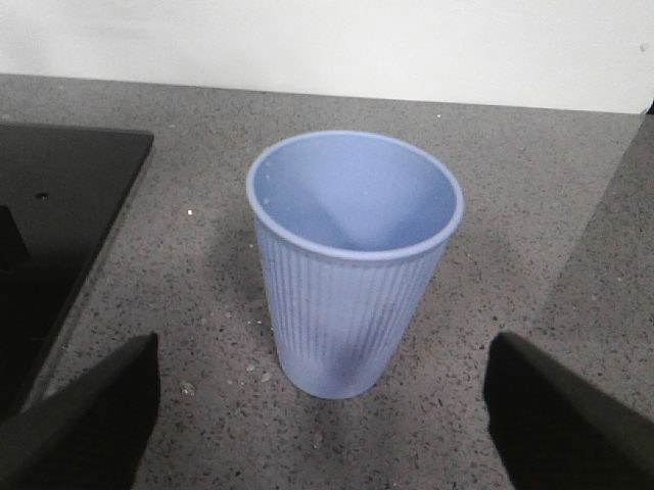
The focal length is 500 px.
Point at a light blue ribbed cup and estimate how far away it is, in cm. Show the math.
Pixel: (360, 211)
Opposite edges: (342, 131), (387, 364)
Apparent span = √((387 - 342)² + (364 - 131)²) = 237 px
Real span ≈ 10.7 cm
Distance from the camera = focal length × real span / apparent span = 500 × 10.7 / 237 = 22.6 cm
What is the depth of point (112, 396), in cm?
8.4
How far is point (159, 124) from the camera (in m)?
0.417
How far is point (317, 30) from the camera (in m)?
0.451
